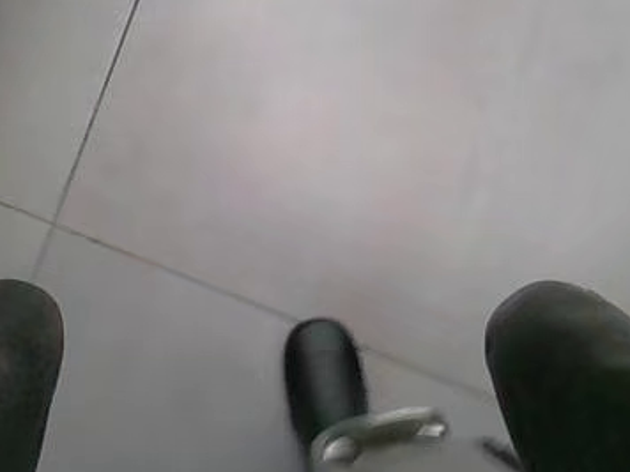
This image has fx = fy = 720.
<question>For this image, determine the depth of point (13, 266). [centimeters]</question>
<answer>60.3 cm</answer>
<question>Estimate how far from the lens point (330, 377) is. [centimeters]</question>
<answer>57.7 cm</answer>
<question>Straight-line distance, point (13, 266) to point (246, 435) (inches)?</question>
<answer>9.9 in</answer>
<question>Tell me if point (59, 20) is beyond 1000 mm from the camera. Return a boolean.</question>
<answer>False</answer>
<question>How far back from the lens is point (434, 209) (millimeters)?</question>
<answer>637 mm</answer>
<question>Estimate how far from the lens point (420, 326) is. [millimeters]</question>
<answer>628 mm</answer>
